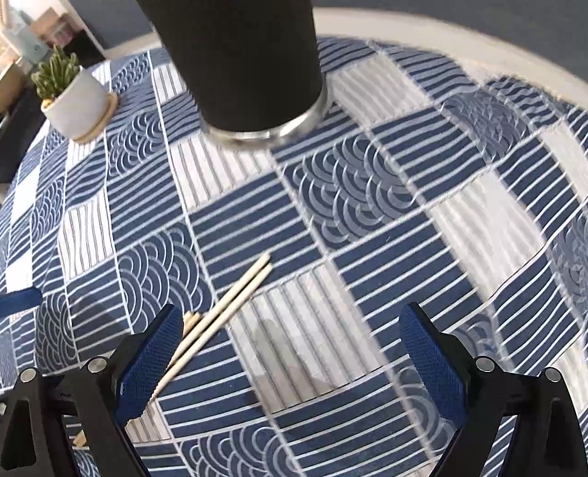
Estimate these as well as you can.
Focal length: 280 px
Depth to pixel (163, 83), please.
25.9 cm.
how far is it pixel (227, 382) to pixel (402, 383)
10.3 cm.
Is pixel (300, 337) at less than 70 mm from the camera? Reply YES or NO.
NO.
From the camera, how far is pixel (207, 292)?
17.3 cm.
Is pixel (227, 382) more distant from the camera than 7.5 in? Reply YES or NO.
NO.
